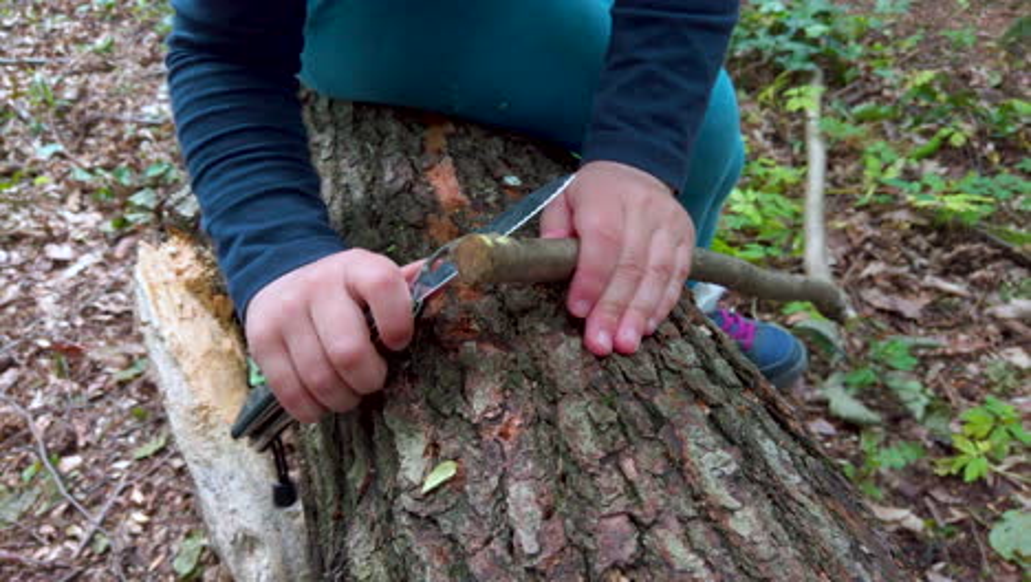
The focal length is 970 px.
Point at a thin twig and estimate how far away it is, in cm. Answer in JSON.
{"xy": [816, 186], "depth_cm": 128.4}
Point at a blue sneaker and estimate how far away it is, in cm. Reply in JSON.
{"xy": [765, 347], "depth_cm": 100.4}
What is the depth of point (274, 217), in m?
0.650
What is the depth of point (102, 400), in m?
1.102
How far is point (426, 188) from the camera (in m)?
0.745
